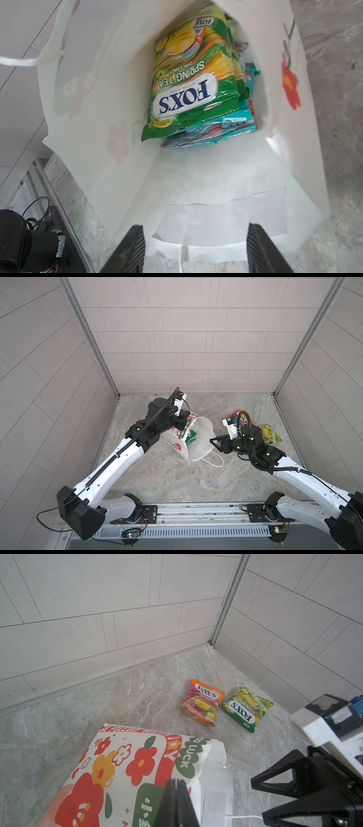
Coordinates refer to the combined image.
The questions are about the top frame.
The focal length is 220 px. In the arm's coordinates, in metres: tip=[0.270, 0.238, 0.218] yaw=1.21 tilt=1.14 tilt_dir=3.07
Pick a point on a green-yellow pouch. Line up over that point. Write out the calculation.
Green-yellow pouch: pixel (190, 81)
Where the gripper would land: (294, 256)
Offset right in the image ~ -0.055 m
Offset up in the image ~ 0.166 m
Image right, in the arm's axes = (cos(yaw), sin(yaw)) = (cos(1.21), sin(1.21)) = (0.353, 0.936)
Image up, in the arm's axes = (-sin(yaw), cos(yaw)) = (-0.936, 0.353)
Move = offset right * image right + offset up * image up = -0.055 * (0.353, 0.936) + 0.166 * (-0.936, 0.353) = (-0.175, 0.007) m
Target = tip + move = (0.270, 0.238) + (-0.175, 0.007) = (0.095, 0.245) m
Length of the move = sqrt((-0.175)**2 + 0.007**2) = 0.175 m
Lined up before the move (within 0.02 m)? 0.175 >= 0.02, so no
